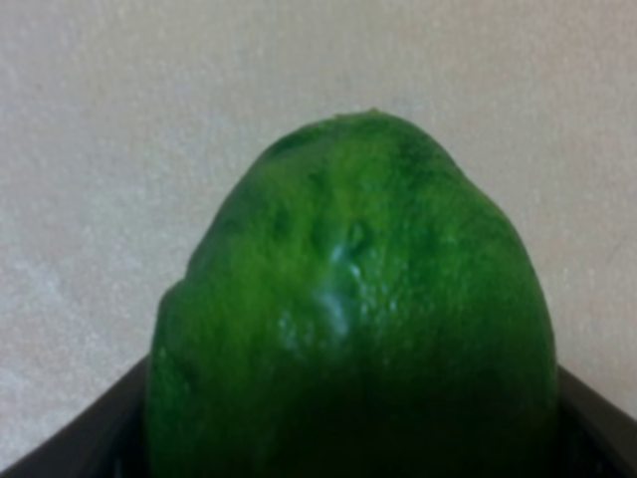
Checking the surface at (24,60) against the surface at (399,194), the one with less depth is the surface at (399,194).
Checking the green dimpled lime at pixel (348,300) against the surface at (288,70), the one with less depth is the green dimpled lime at pixel (348,300).
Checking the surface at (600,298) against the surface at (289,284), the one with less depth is the surface at (289,284).
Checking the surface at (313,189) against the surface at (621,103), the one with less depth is the surface at (313,189).
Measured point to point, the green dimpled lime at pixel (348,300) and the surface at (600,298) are 10cm apart.
